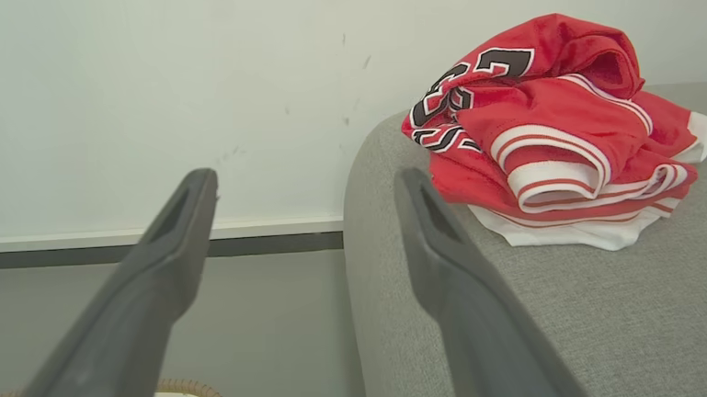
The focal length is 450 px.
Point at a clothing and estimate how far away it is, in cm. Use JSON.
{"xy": [567, 151], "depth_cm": 27.4}
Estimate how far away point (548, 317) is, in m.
0.26
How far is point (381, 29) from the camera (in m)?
0.62
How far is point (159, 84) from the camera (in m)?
0.65
